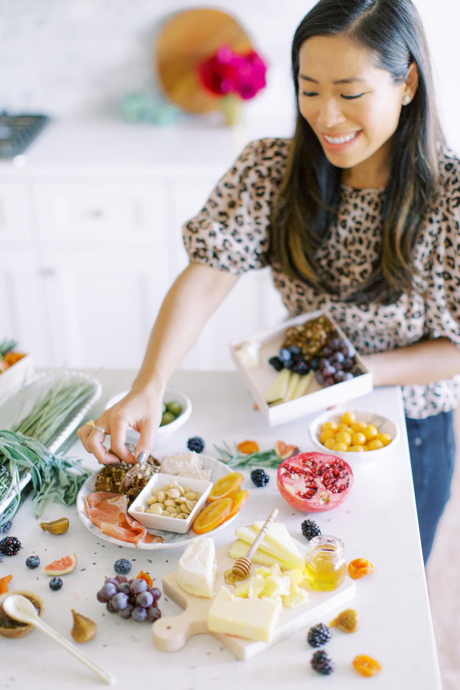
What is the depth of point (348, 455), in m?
1.433
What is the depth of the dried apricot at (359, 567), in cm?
110.7
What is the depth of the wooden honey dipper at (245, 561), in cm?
107.9
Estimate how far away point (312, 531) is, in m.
1.181
